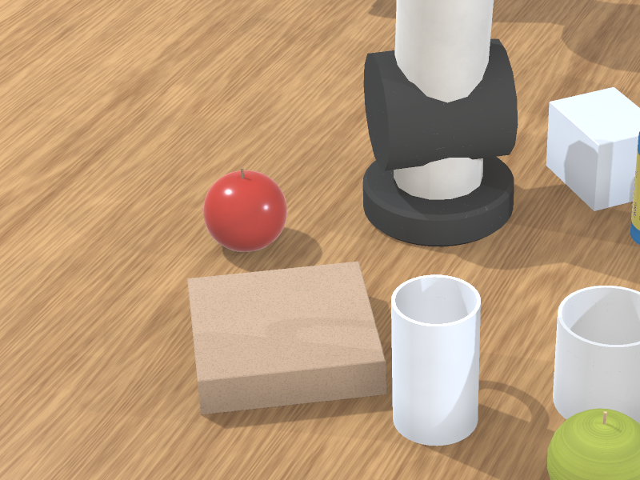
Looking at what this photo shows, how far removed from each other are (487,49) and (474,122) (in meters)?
0.066

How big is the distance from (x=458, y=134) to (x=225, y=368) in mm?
320

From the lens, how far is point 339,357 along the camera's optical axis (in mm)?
1250

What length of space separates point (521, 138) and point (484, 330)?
339 mm

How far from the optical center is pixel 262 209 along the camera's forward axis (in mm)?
1406

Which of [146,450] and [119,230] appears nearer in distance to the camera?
[146,450]

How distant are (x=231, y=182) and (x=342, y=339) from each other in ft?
0.726

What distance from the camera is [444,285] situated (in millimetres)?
1203

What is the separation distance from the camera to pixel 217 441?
1223 mm

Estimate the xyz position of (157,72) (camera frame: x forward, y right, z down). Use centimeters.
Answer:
(176.4, -18.4, -19.0)

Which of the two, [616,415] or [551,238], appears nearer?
[616,415]

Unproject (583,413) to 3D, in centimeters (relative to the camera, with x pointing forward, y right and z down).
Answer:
(113.1, 19.1, 12.6)

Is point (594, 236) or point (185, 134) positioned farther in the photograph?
point (185, 134)

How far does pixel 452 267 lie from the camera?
141.4 cm

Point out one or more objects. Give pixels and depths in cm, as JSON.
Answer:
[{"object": "mug", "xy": [435, 359], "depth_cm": 116.3}]

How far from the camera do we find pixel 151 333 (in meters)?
1.346

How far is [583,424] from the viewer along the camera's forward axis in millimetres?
1116

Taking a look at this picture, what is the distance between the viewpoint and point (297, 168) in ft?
5.161
